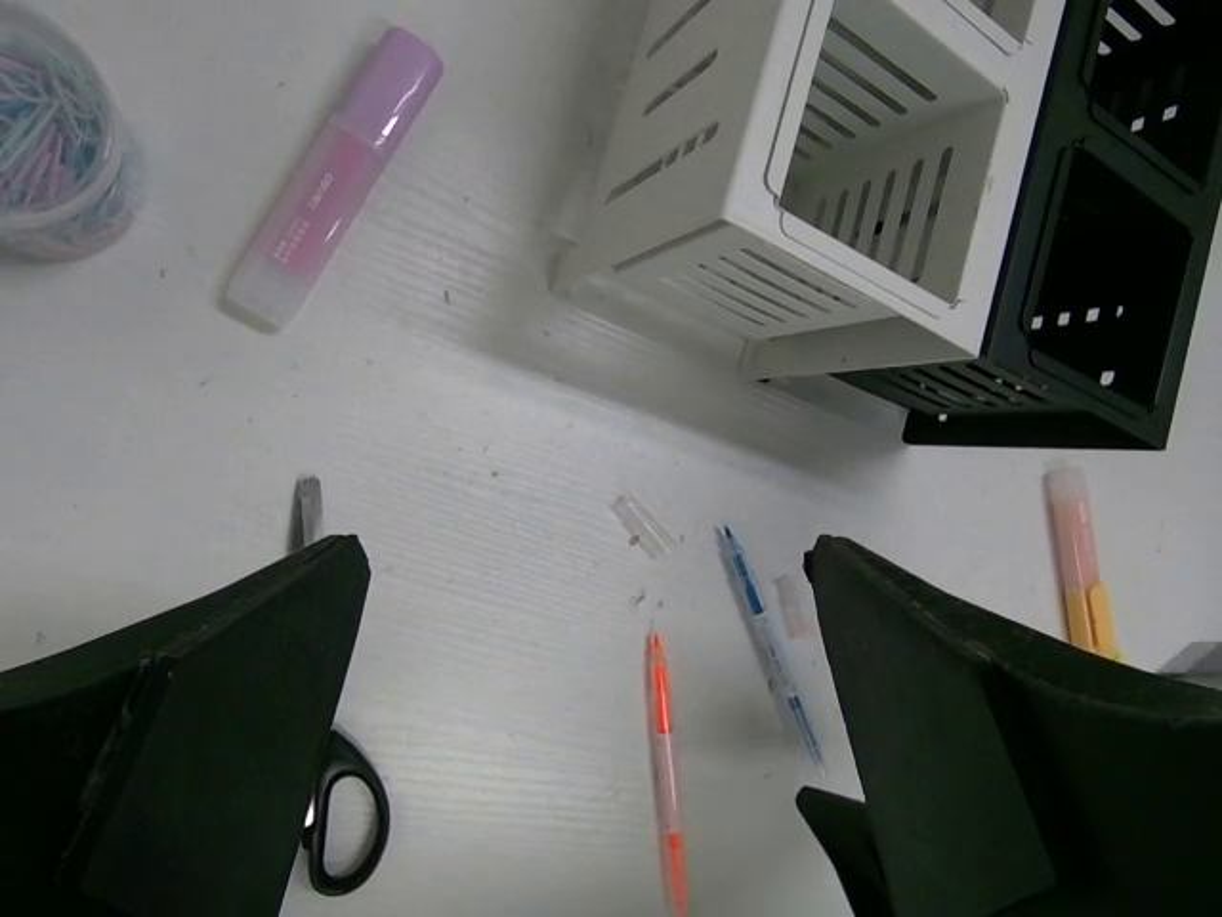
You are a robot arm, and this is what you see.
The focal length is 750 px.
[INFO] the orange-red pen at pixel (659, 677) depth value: 34.0 centimetres
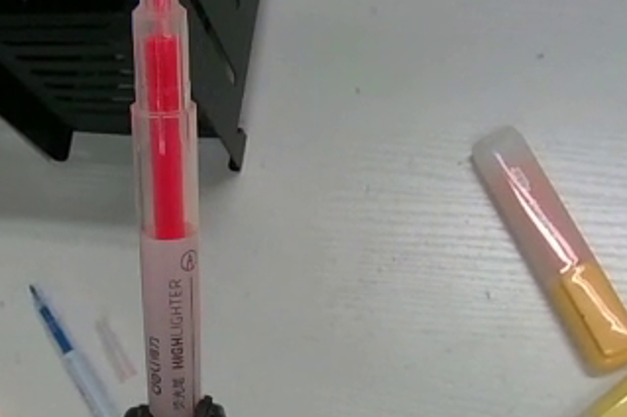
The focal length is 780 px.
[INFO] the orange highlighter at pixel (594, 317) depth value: 32.9 centimetres
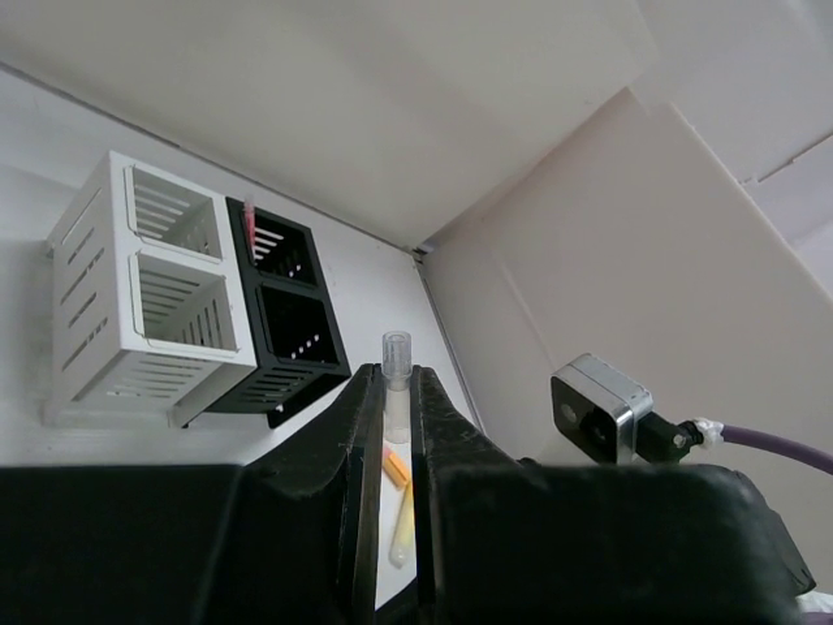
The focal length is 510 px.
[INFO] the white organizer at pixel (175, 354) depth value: 36.0 centimetres
